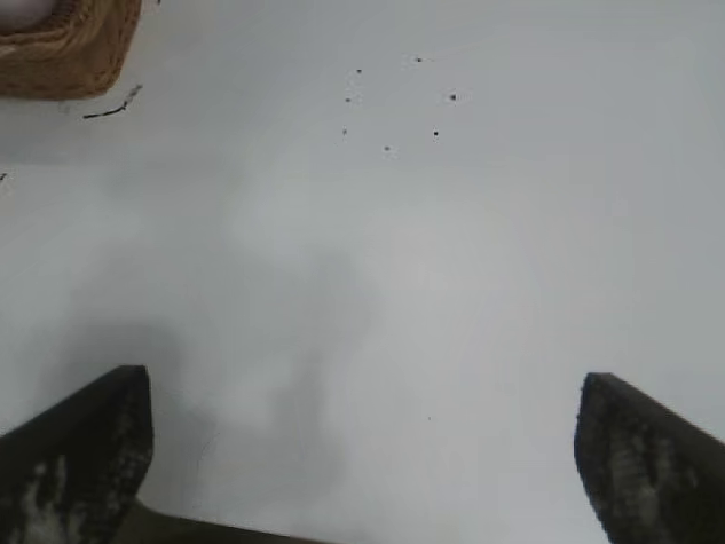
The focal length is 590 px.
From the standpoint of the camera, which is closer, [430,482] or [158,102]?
[430,482]

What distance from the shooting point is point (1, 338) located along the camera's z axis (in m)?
0.366

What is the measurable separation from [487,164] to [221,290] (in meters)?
0.200

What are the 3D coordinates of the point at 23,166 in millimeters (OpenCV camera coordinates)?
(-241, -75, 421)

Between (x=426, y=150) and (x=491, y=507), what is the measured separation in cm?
23.5

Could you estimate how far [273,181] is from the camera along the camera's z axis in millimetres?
409

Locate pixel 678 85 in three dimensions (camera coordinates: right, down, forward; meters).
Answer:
(0.233, -0.138, 0.432)

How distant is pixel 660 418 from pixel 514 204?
0.307m

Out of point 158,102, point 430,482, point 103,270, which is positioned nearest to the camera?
point 430,482

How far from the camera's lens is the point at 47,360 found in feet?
1.177

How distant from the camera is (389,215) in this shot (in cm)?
39.4

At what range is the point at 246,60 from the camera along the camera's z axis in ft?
1.498

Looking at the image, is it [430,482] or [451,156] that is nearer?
[430,482]

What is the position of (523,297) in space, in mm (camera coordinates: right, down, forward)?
(100, 16, 365)

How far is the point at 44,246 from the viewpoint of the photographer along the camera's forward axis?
39.3cm

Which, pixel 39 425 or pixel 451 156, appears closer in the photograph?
pixel 39 425

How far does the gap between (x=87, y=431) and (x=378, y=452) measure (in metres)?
0.249

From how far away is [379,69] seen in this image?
447 mm

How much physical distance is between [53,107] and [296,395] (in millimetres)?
292

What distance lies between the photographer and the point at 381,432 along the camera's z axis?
0.332 m

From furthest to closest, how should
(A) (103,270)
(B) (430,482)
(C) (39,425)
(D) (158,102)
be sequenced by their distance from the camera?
(D) (158,102)
(A) (103,270)
(B) (430,482)
(C) (39,425)

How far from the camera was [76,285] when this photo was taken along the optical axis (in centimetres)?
38.0

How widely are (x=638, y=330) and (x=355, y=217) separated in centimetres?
18.9
